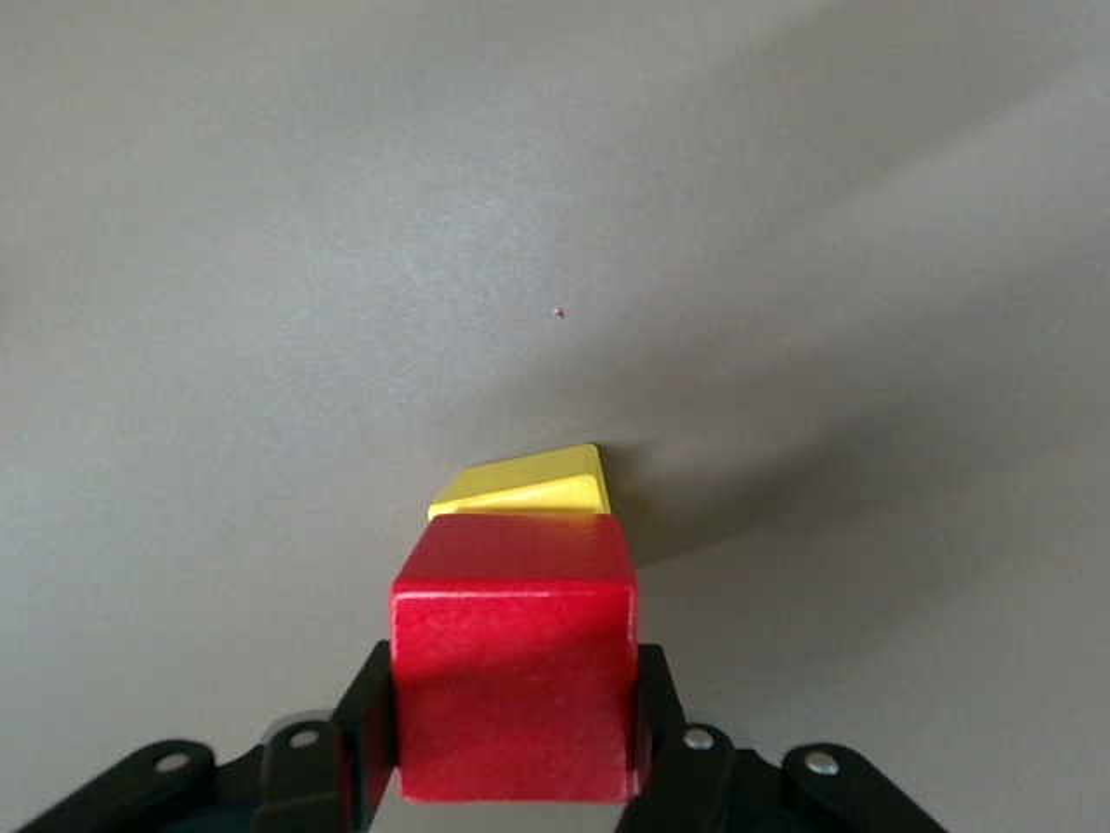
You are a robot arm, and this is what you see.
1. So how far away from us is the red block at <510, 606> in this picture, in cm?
13.8 centimeters
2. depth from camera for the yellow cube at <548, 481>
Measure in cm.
19.2 centimeters
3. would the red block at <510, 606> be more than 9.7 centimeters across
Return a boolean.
false
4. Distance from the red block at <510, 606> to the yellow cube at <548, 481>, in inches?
2.3 inches
